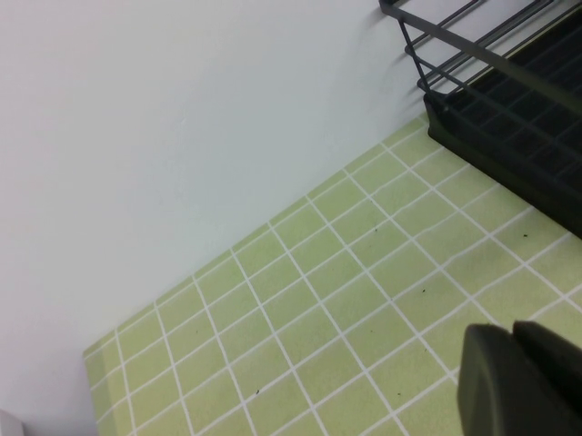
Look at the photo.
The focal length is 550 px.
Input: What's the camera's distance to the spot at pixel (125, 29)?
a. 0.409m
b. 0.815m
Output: a. 0.409m
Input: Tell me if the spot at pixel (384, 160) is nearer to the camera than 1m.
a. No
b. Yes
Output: b. Yes
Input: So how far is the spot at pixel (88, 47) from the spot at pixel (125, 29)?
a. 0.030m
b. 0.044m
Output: a. 0.030m
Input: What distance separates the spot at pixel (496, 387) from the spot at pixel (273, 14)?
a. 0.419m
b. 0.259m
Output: a. 0.419m
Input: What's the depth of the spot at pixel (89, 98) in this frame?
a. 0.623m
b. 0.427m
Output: b. 0.427m
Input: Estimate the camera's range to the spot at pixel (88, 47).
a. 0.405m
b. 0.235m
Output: a. 0.405m
